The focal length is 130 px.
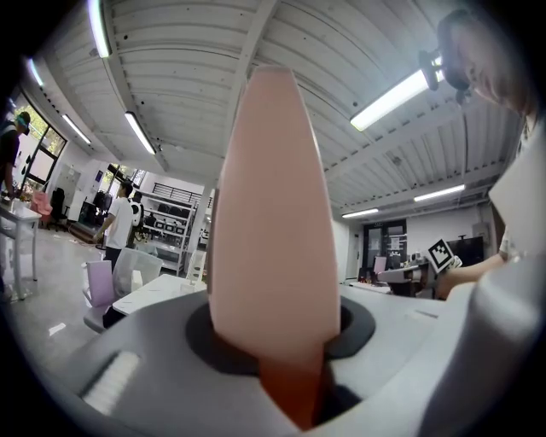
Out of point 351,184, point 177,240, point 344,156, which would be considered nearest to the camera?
point 344,156

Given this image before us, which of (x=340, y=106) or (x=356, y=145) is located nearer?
(x=340, y=106)

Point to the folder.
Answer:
[269,214]

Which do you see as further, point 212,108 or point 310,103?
point 212,108

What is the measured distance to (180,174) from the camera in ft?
10.958

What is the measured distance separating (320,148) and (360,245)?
4553 millimetres

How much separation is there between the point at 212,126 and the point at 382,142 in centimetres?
272.1

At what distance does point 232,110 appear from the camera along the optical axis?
1.306 m

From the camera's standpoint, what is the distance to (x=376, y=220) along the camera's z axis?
14.072 ft

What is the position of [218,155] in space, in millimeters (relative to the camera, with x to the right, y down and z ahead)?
(-1245, -1336, 2540)

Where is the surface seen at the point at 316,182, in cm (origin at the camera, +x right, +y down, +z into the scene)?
(3.2, -2.7, 9.5)

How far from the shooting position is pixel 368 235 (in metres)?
4.677

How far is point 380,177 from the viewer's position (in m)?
2.281

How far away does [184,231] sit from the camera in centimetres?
278.0

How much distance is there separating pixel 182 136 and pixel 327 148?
2773 millimetres

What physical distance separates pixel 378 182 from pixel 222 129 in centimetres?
341.8

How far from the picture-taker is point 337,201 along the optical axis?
389.9cm

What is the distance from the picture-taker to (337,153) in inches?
78.82
